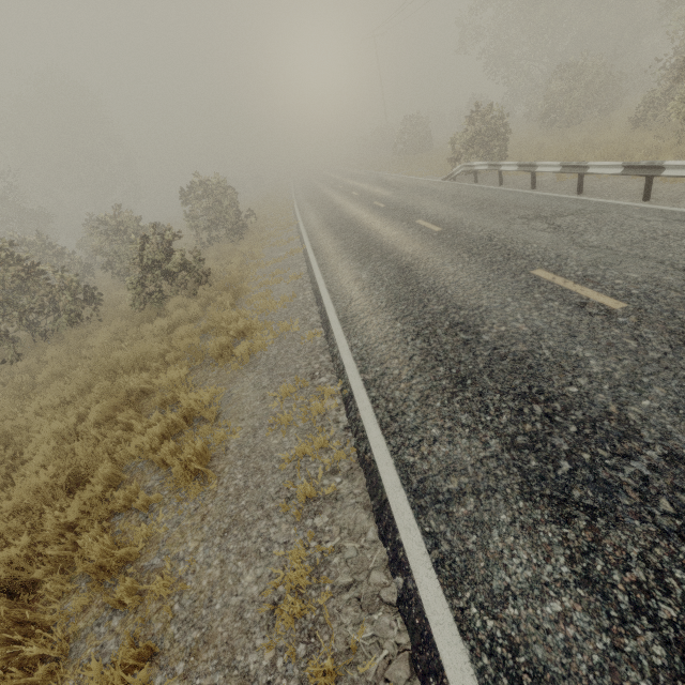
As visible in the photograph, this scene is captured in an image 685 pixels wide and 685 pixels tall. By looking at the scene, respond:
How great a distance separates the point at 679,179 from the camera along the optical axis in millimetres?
8516

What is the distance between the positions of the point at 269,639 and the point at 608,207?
10115 mm

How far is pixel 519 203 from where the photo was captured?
988cm

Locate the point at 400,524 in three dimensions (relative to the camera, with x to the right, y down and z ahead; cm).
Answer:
(51, 160, 300)

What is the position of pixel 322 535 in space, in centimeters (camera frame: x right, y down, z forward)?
(-19, 185, 328)

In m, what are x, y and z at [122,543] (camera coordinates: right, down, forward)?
(-2.39, 2.18, 3.72)

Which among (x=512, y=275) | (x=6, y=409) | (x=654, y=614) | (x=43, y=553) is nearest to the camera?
(x=654, y=614)

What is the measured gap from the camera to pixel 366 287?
303 inches

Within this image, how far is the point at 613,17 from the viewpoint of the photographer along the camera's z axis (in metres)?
23.0

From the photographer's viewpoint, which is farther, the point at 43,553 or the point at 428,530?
the point at 43,553

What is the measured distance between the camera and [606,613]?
212cm

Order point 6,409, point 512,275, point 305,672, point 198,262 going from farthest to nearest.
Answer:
point 198,262 > point 6,409 > point 512,275 > point 305,672

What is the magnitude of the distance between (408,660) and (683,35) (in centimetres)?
2301

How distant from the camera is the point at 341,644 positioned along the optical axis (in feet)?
8.28

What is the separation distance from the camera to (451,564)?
262 cm

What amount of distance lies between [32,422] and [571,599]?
28.9 ft

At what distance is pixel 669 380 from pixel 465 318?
2.51 m

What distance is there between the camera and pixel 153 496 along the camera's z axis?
4.14 meters

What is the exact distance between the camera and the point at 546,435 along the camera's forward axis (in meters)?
3.26

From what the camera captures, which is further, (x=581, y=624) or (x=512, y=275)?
(x=512, y=275)

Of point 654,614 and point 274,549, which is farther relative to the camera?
point 274,549
